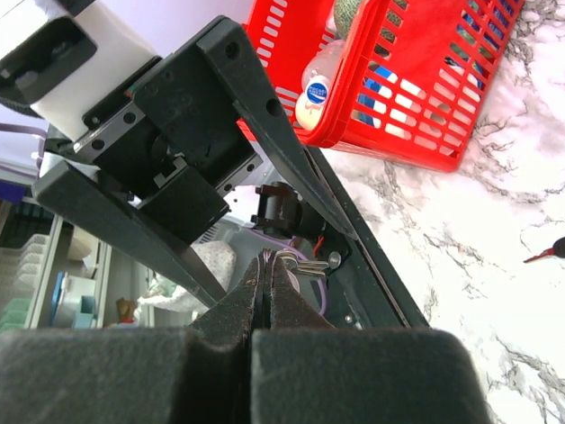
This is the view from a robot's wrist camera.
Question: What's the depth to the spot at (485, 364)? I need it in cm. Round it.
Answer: 38 cm

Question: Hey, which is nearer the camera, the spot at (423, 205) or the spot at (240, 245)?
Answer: The spot at (423, 205)

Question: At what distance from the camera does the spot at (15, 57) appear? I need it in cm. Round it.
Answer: 12 cm

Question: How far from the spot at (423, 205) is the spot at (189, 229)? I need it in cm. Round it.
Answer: 37 cm

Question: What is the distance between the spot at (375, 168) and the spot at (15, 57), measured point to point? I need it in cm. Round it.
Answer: 52 cm

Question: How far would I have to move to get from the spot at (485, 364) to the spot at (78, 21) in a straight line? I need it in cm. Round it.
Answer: 45 cm

